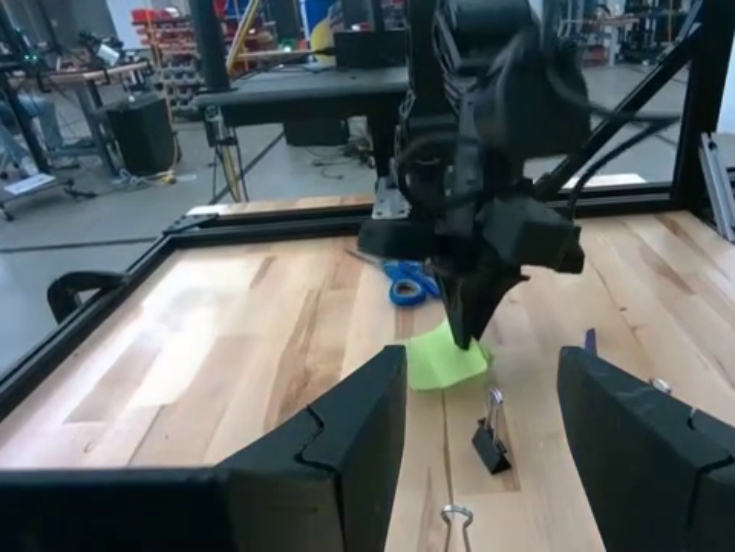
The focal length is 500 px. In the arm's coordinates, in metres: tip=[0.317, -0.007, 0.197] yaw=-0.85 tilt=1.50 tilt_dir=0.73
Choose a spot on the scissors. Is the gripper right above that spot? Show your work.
Scissors: at (412, 284)
Spot straight below the gripper: below the picture
Offset right in the picture ≈ -0.051 m
Offset up in the picture ≈ 0.404 m
Picture right, in the arm's axes = (cos(yaw), sin(yaw)) = (cos(-0.85), sin(-0.85)) = (0.660, -0.751)
Picture up, in the arm's axes = (-sin(yaw), cos(yaw)) = (0.751, 0.660)
Move = offset right · picture right + offset up · picture up = -0.051 · (0.660, -0.751) + 0.404 · (0.751, 0.660) = (0.270, 0.305) m
Target = tip + move = (0.317, -0.007) + (0.270, 0.305) = (0.587, 0.298) m
Length of the move = √(0.270² + 0.305²) = 0.407 m
Lined up (within 0.02 m)? 0.407 ≥ 0.02, so no
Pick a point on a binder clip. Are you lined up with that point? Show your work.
Binder clip: at (487, 443)
Spot straight below the gripper: below the picture
Offset right in the picture ≈ 0.012 m
Offset up in the picture ≈ 0.172 m
Picture right, in the arm's axes = (cos(yaw), sin(yaw)) = (cos(-0.85), sin(-0.85)) = (0.660, -0.751)
Picture up, in the arm's axes = (-sin(yaw), cos(yaw)) = (0.751, 0.660)
Move = offset right · picture right + offset up · picture up = 0.012 · (0.660, -0.751) + 0.172 · (0.751, 0.660) = (0.137, 0.105) m
Target = tip + move = (0.317, -0.007) + (0.137, 0.105) = (0.454, 0.098) m
Length of the move = √(0.137² + 0.105²) = 0.173 m
Lined up (within 0.02 m)? 0.173 ≥ 0.02, so no
